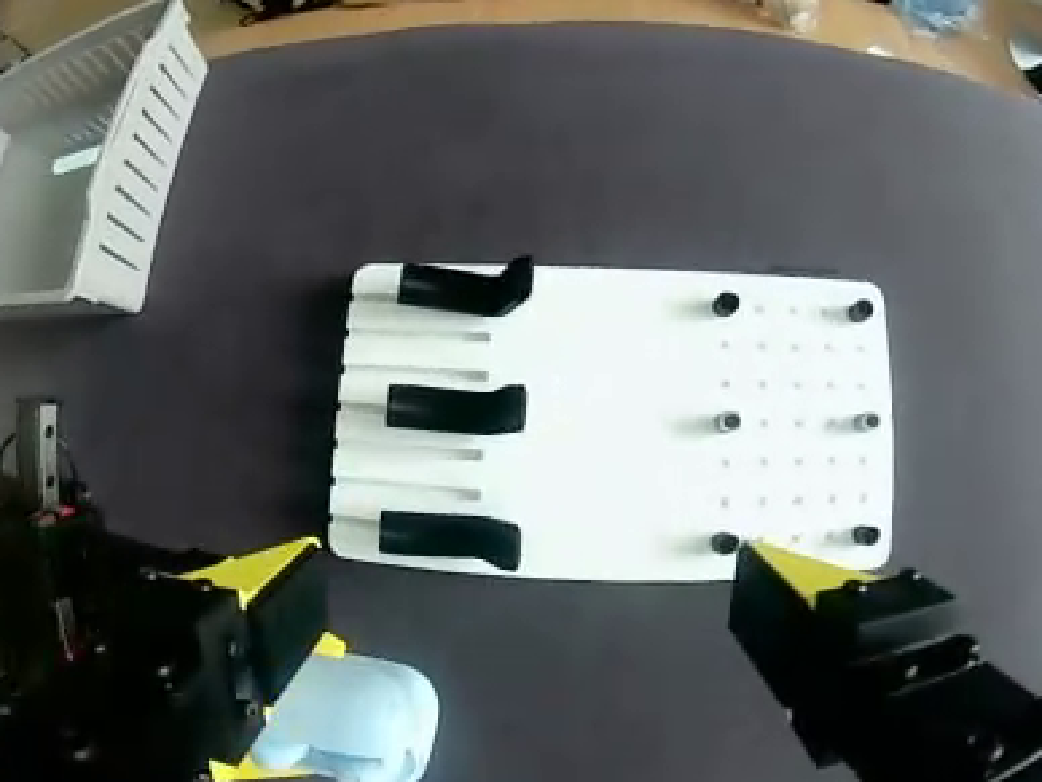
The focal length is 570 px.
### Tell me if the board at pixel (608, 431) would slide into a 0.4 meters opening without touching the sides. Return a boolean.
true

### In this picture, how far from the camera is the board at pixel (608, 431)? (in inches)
10.8

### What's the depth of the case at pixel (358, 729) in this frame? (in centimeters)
9.0

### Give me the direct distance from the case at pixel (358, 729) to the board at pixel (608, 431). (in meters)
0.201

